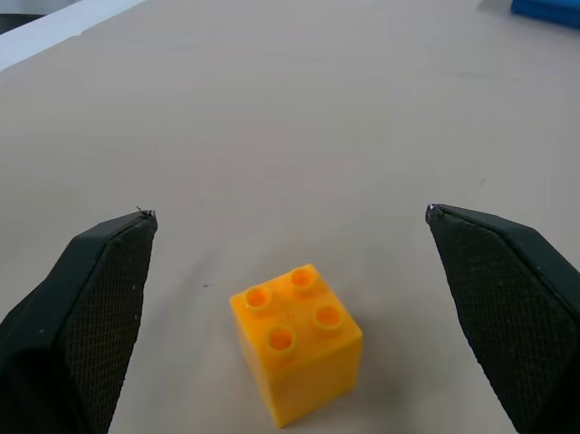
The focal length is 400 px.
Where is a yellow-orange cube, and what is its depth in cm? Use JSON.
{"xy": [297, 343], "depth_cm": 10.9}
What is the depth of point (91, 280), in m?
0.065
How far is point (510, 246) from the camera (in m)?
0.070
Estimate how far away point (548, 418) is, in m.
0.061
